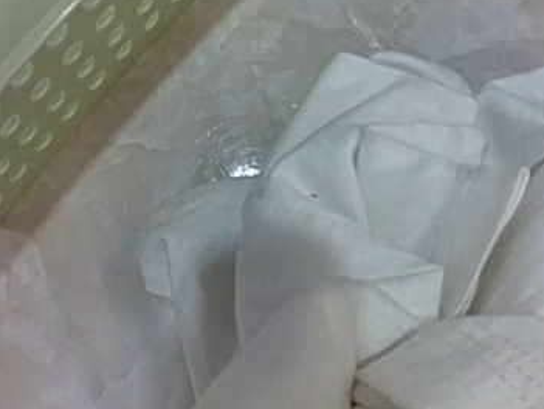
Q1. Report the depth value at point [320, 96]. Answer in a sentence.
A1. Point [320, 96] lies at roughly 0.153 meters from the camera.

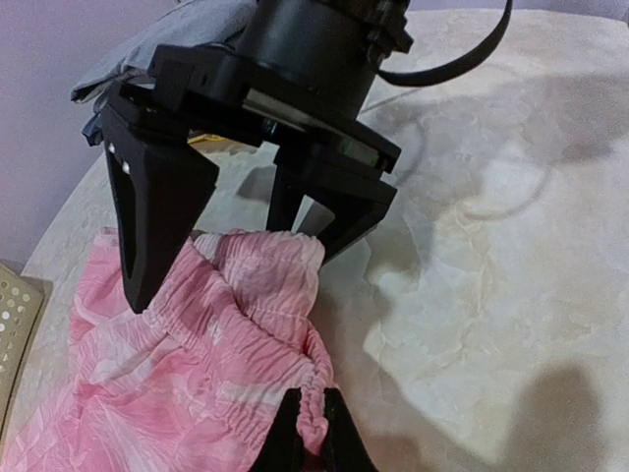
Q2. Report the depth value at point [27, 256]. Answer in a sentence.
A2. Point [27, 256] lies at roughly 0.403 meters from the camera.

